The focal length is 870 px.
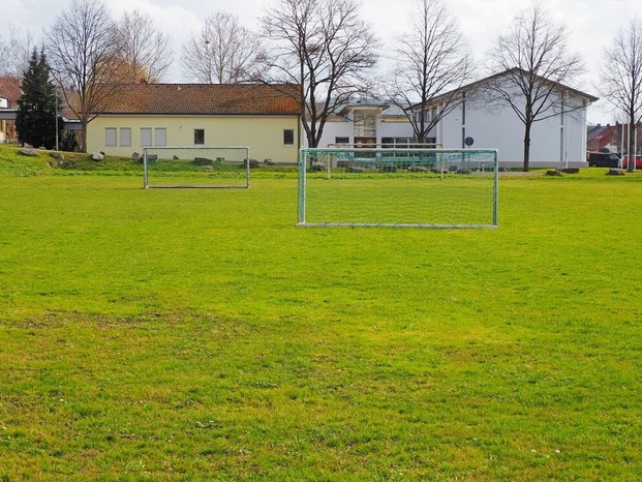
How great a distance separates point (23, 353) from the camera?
25.1 ft

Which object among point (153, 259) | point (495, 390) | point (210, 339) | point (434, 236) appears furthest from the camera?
point (434, 236)

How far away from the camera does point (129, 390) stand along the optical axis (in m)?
6.53

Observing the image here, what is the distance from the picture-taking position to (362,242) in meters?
16.1

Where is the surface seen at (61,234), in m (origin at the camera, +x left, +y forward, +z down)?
(5.15, 17.18, -0.13)

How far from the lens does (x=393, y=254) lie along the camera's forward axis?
1435 cm

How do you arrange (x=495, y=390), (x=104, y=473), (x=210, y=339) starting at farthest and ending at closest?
(x=210, y=339) → (x=495, y=390) → (x=104, y=473)

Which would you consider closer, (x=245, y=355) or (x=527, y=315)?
(x=245, y=355)

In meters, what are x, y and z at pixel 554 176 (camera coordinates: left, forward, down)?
(-13.47, 49.91, -3.72)

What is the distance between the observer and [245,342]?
321 inches

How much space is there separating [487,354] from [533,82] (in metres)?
60.6

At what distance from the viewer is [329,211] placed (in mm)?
23233

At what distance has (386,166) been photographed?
23.9m

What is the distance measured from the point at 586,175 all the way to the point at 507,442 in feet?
165

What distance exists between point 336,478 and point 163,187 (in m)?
31.6

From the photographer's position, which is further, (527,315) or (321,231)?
(321,231)

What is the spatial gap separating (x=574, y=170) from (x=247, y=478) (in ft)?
182

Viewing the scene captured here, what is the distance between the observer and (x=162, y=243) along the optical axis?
15.8 meters

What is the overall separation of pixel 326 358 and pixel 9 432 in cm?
287

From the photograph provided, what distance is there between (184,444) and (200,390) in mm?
1162

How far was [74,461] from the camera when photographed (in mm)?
5112

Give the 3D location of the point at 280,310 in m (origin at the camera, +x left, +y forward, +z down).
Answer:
(0.45, 9.72, 0.78)

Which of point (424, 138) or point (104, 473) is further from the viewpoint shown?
point (424, 138)
